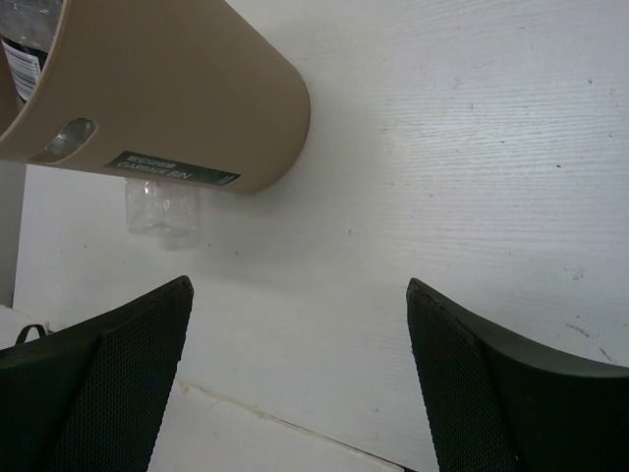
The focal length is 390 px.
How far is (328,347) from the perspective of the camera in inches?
14.79

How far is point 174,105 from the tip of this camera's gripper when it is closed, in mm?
175

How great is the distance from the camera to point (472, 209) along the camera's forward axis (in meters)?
0.316

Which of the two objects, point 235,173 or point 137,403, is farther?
point 235,173

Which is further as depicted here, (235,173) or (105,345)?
(235,173)

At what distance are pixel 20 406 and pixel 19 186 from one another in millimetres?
910

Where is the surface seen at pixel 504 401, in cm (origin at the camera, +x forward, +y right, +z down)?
(7.1, 3.6, 3.0)

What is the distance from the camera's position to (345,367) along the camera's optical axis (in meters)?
0.366

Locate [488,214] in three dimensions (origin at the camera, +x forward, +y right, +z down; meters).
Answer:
(0.309, 0.141, -0.022)

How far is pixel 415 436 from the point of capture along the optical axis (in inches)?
12.94

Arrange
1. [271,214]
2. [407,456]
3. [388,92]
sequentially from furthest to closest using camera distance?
[271,214]
[388,92]
[407,456]

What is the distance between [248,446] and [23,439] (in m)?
0.396

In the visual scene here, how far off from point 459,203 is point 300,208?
15.8 cm

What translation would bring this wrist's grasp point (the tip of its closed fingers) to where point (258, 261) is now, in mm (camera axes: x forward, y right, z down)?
(276, -55, 5)

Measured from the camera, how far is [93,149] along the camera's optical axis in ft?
0.818

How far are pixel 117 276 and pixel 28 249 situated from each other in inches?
11.07

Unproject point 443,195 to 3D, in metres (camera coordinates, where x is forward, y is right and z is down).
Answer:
(0.328, 0.110, -0.040)

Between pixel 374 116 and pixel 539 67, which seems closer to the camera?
pixel 539 67

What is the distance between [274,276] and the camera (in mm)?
413

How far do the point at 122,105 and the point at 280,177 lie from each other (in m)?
0.201

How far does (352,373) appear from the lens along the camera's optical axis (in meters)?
0.361

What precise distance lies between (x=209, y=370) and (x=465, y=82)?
1.323 ft

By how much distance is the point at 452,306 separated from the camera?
4.48 inches

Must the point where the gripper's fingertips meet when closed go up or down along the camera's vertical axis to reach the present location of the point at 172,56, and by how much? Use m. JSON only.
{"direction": "up", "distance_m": 0.132}

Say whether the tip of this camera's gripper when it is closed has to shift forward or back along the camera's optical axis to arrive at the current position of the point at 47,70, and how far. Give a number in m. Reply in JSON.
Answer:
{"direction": "forward", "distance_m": 0.040}

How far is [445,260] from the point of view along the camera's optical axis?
324 mm

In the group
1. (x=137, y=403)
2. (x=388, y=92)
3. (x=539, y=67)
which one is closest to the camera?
(x=137, y=403)
